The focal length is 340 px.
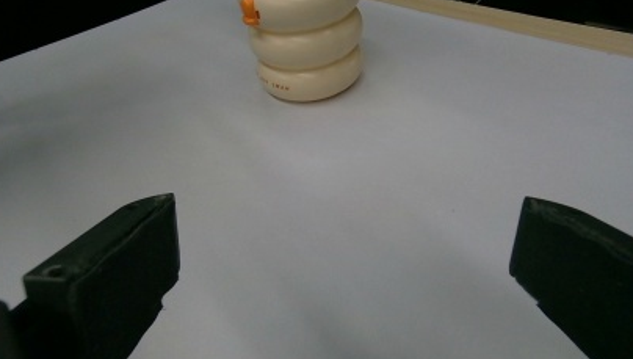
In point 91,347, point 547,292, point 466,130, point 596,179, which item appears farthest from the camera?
point 466,130

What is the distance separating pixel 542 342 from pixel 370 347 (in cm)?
8.2

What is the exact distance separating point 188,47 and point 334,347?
0.38m

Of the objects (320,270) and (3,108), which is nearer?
(320,270)

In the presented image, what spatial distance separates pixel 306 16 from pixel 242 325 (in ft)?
0.70

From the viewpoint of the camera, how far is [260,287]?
0.654 feet

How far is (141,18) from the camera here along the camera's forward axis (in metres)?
0.50

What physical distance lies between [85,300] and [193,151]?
24.5cm

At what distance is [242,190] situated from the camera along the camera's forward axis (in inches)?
9.88

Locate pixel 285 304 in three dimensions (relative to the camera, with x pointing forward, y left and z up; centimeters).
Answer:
(19.1, 1.7, -7.0)

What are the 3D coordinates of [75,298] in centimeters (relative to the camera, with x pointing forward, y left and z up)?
(5.3, 3.9, -1.9)

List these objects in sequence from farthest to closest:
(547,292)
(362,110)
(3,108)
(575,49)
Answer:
(3,108) → (575,49) → (362,110) → (547,292)

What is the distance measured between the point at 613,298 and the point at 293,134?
242 mm

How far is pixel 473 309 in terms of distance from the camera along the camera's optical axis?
0.585ft

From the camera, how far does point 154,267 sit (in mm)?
73

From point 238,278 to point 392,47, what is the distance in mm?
281

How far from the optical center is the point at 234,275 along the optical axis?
20.6 centimetres

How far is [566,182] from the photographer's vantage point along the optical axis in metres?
0.22

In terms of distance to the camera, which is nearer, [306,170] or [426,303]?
[426,303]

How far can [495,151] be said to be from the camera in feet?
0.82

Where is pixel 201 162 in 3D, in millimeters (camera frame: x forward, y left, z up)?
(276, 94, 14)

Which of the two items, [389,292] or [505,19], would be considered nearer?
[389,292]

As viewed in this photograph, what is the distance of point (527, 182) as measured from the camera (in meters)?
0.23
